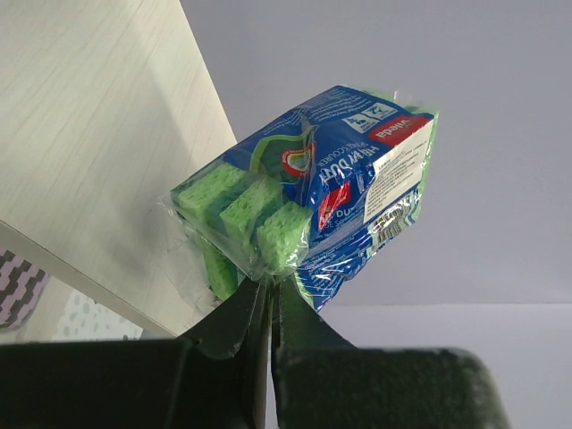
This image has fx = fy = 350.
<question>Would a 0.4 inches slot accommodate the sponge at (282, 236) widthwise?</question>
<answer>no</answer>
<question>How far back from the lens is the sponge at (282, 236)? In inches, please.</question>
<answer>about 4.7 inches</answer>
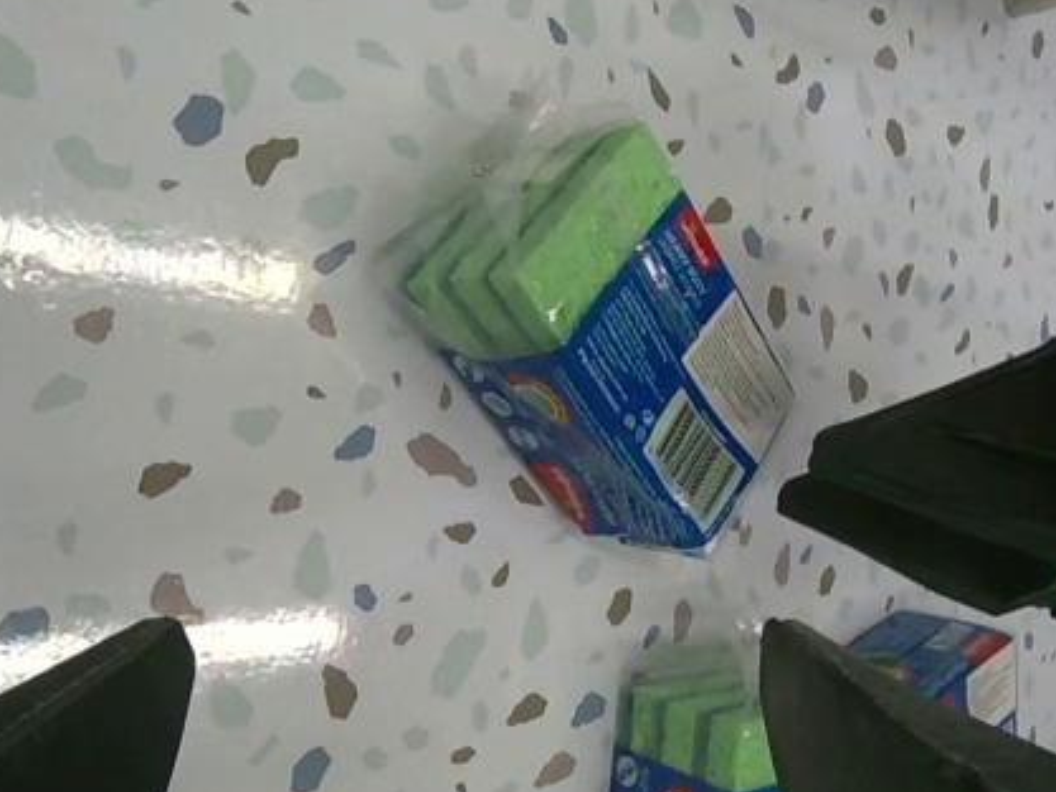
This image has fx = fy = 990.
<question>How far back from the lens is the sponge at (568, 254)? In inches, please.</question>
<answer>about 11.0 inches</answer>
